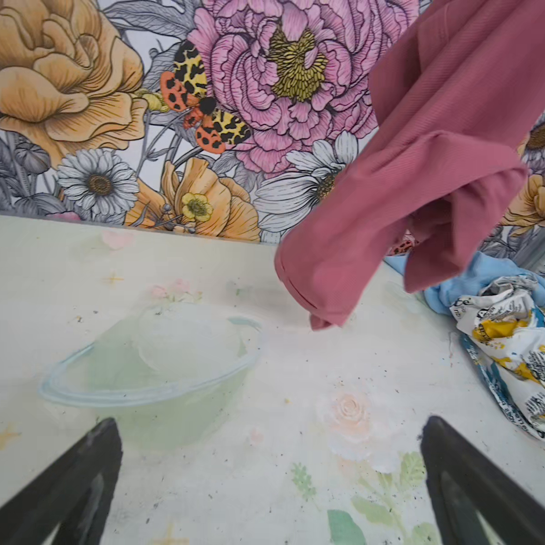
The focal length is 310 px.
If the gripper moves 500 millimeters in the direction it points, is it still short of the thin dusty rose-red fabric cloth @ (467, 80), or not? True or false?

False.

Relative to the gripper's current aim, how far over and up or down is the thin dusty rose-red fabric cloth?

To aim the arm at the thin dusty rose-red fabric cloth, jog it 145 millimeters to the right and 99 millimeters up.

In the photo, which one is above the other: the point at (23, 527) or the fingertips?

The fingertips appear above the point at (23, 527) in the photo.

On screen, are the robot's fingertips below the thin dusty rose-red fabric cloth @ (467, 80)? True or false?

True.

